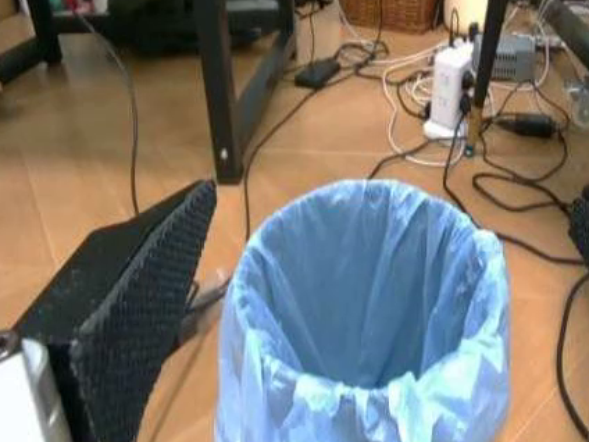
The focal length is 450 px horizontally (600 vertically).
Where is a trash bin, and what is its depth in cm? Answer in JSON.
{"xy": [366, 344], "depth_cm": 52.8}
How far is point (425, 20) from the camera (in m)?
1.783
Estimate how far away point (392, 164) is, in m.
1.043
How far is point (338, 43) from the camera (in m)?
1.717
